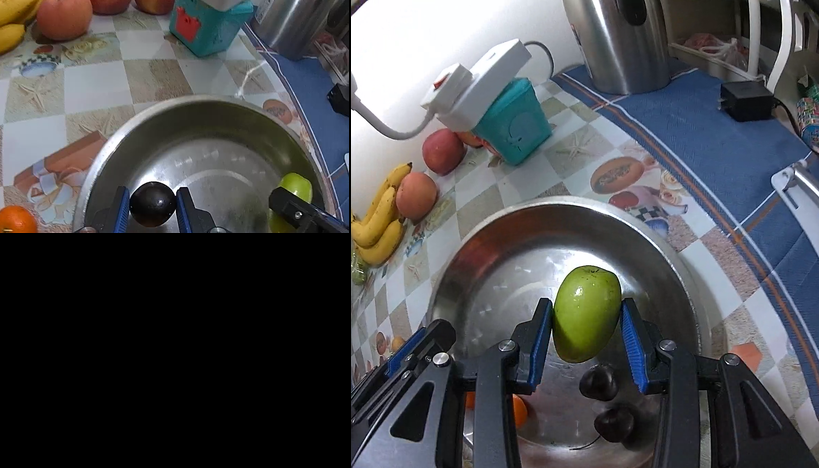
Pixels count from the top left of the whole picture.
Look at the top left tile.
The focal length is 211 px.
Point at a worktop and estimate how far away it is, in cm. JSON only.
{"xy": [36, 101], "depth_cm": 19.0}
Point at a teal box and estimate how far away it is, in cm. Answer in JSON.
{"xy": [209, 27], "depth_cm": 21.1}
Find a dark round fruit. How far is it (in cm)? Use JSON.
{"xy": [152, 204], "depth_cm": 11.3}
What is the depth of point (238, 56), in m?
0.27
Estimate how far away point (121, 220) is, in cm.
9.3
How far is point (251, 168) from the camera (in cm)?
19.3
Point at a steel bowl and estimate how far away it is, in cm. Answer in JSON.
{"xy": [214, 107], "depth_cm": 18.5}
